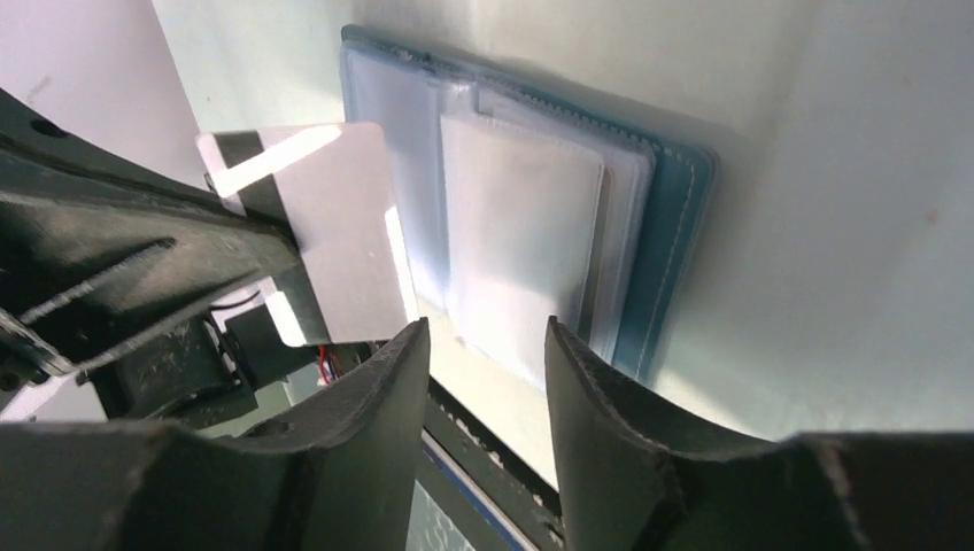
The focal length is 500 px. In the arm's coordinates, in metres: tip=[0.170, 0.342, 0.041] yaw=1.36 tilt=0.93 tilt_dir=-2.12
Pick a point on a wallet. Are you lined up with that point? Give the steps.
Wallet: pixel (553, 198)
Spot straight below the gripper: (527, 309)
Offset right in the image: about 0.007 m
Offset up in the image: about 0.041 m
Image right, in the arm's axes = (cos(yaw), sin(yaw)) = (cos(1.36), sin(1.36)) = (0.209, 0.978)
Image up, in the arm's axes = (-sin(yaw), cos(yaw)) = (-0.978, 0.209)
Move = offset right * image right + offset up * image up = 0.007 * (0.209, 0.978) + 0.041 * (-0.978, 0.209) = (-0.039, 0.015) m
Goal = tip + move = (0.170, 0.342) + (-0.039, 0.015) = (0.131, 0.357) m
Length of the move = sqrt((-0.039)^2 + 0.015^2) = 0.042 m
Lined up (within 0.02 m)? 0.042 >= 0.02, so no
